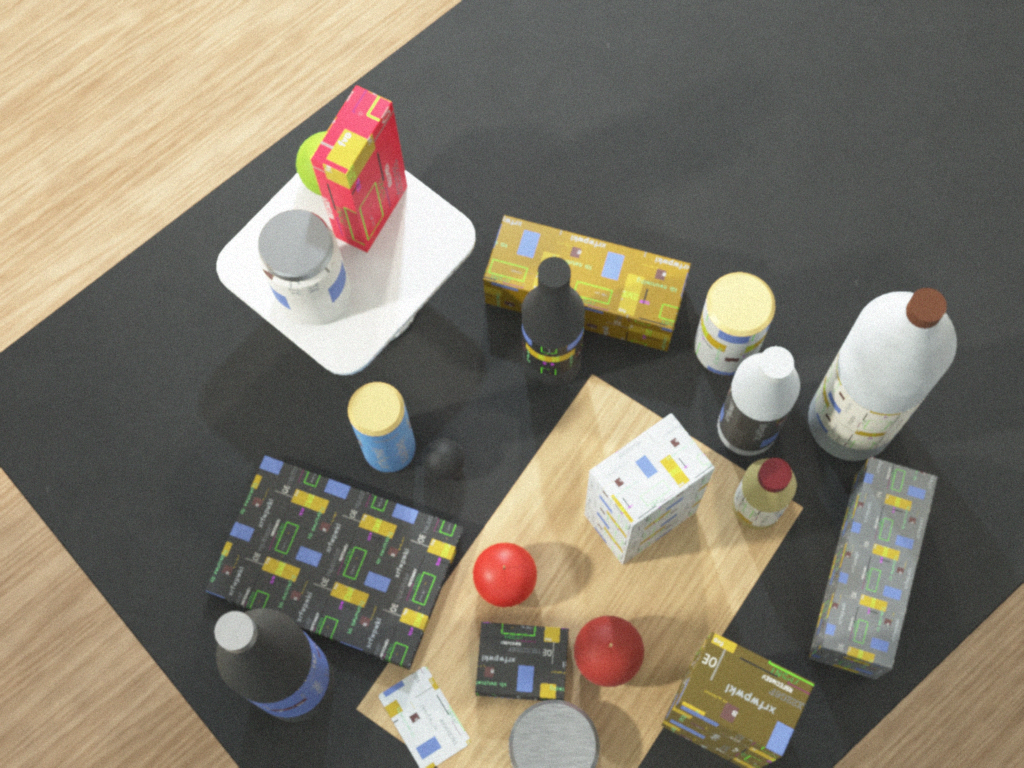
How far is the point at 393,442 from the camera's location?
1.388 metres

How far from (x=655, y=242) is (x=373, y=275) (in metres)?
0.318

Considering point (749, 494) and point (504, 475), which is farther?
point (504, 475)

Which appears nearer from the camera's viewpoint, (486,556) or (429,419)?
(486,556)

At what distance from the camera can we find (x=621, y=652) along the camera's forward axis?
135.6cm

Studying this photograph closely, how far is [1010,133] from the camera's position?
5.221 feet

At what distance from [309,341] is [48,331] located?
31.8 cm

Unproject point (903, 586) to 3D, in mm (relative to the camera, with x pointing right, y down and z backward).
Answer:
(365, 189, -1360)

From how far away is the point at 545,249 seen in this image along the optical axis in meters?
1.486

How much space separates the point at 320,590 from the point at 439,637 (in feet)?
0.409

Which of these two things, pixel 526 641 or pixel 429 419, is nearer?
pixel 526 641

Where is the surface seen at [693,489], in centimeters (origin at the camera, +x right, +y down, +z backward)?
(16.6, 9.6, -133.1)

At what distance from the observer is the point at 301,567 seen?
143.1 cm

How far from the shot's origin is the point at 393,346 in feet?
5.000

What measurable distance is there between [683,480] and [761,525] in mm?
170

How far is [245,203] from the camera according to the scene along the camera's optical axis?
158.1 centimetres

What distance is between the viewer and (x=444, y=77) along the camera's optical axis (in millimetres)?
1627

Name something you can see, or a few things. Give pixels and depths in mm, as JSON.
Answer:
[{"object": "can", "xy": [733, 322], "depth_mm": 1395}, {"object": "box", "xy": [522, 662], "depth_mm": 1387}]
